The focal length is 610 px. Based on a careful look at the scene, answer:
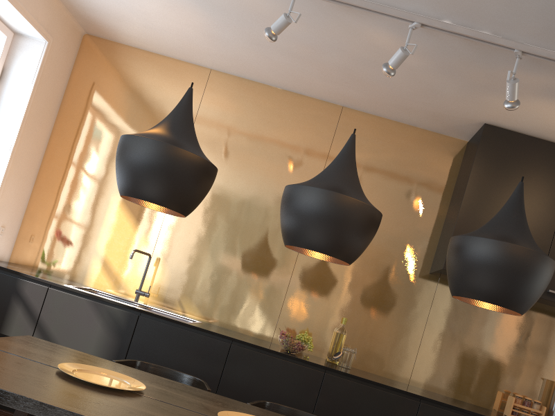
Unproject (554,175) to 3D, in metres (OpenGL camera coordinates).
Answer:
(1.88, 0.22, -4.18)

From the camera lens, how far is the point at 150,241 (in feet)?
15.5

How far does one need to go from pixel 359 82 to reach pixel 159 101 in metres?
1.61

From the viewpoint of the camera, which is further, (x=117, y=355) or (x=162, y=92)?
(x=162, y=92)

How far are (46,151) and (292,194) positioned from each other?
317 cm

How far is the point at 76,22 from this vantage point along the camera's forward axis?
487 centimetres

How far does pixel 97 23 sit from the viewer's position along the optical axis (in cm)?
476

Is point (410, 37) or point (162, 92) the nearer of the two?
point (410, 37)

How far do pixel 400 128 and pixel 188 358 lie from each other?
2.37 m

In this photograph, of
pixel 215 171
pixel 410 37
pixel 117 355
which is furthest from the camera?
pixel 117 355

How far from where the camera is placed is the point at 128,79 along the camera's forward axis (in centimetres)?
497

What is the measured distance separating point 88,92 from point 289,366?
2.72 metres

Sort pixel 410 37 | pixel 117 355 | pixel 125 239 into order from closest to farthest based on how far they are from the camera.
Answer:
pixel 410 37, pixel 117 355, pixel 125 239

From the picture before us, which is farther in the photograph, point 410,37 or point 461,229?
point 461,229

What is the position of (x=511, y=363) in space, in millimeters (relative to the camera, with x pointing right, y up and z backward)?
(1739, -1153, -4424)

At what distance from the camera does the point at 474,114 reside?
4.20 metres

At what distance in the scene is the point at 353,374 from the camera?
385 centimetres

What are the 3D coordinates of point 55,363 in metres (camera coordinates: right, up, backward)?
(-0.92, -0.64, -2.49)

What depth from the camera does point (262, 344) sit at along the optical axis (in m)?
4.09

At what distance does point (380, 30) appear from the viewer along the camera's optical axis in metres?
3.50

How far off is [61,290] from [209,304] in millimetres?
1106

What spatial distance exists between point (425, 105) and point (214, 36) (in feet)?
4.98

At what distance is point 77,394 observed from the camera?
6.78 ft
